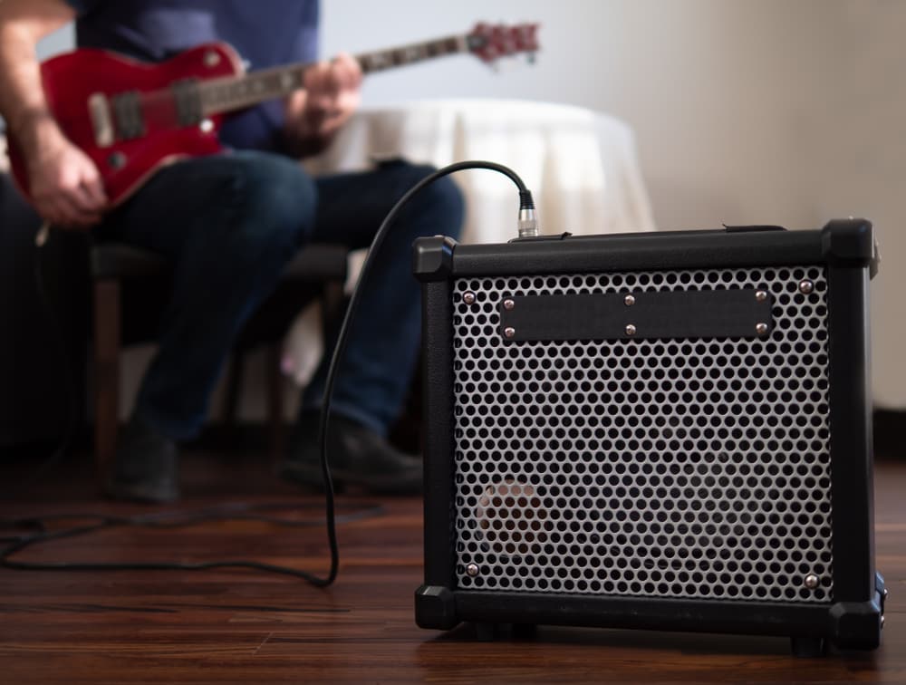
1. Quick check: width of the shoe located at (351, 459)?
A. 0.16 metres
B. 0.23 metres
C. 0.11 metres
C. 0.11 metres
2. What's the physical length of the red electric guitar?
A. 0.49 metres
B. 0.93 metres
B. 0.93 metres
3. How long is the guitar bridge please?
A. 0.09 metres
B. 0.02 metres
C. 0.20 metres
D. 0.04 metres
A. 0.09 metres
